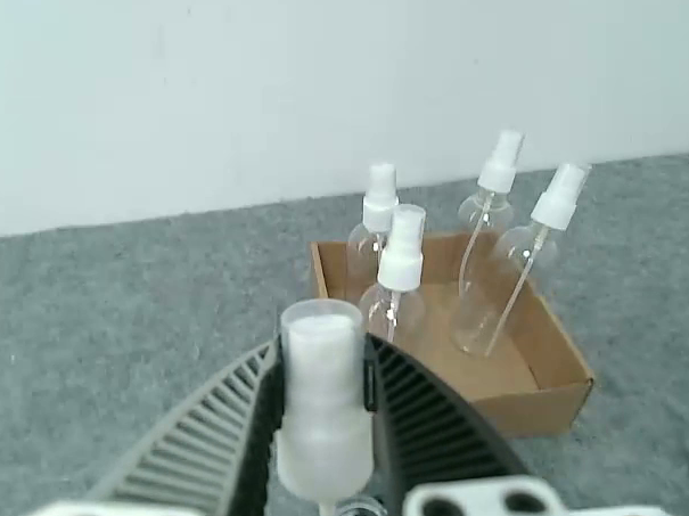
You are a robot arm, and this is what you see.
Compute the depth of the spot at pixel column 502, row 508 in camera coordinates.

70 mm from the camera.

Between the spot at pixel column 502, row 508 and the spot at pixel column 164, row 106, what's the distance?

Estimated: 463 mm.

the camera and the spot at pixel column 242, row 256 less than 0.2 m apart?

Nope.

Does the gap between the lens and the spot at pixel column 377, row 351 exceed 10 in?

Nope.

